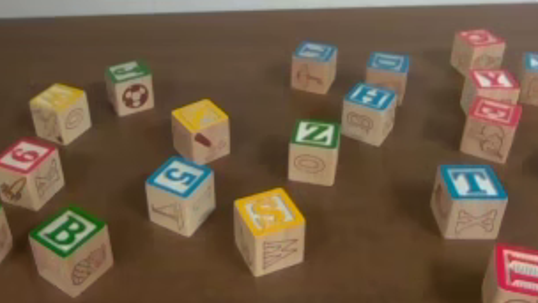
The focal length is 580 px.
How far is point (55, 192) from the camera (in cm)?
37.2
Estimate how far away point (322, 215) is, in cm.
35.0
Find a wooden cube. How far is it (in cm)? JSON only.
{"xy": [69, 240], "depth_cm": 29.5}
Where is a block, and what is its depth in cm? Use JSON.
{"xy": [269, 225], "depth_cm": 30.0}
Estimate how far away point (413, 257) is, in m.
0.32
